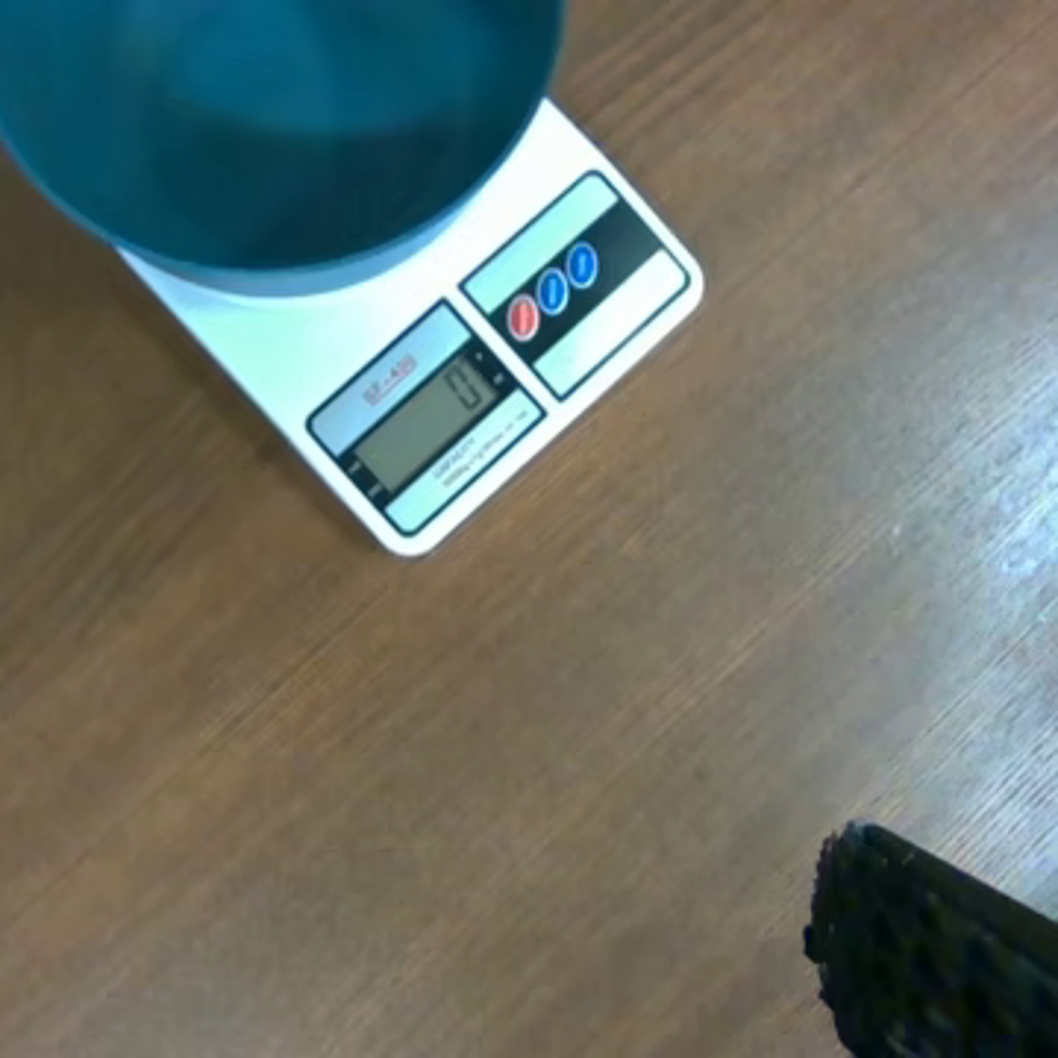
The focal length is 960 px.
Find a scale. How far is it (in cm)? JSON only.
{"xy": [424, 371], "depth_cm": 33.6}
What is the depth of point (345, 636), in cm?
34.5
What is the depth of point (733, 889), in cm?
33.4
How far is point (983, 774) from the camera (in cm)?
33.8
